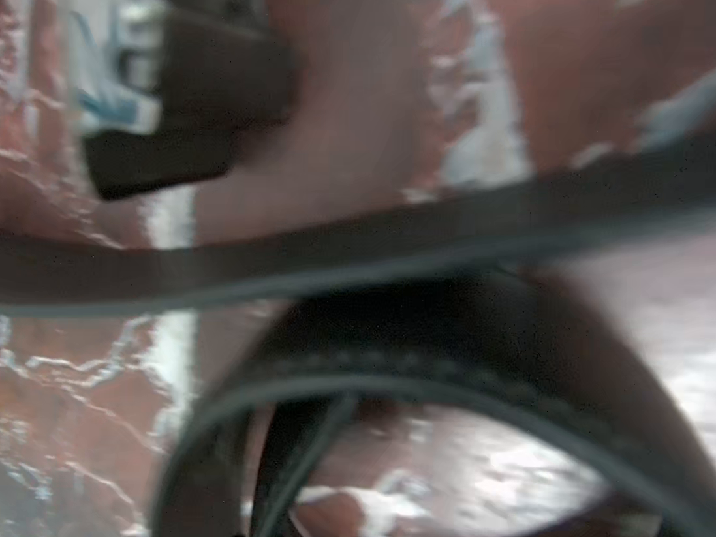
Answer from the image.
Input: How much further from the camera does point <17, 220> appear to be than point <450, 39>? Report lengths in inches. Just the number.
Output: 1.2
Input: what depth is point <120, 355> at
Report lengths in inches. Just the number.
Output: 4.5
Input: How much extra distance from the camera does point <61, 485> have compared with point <711, 77>? Report lengths in inches. Just the number.
Output: 2.6
Input: How far does point <351, 125> lie from the point of view of this shot? Report lengths in inches. Just the number.
Output: 3.4
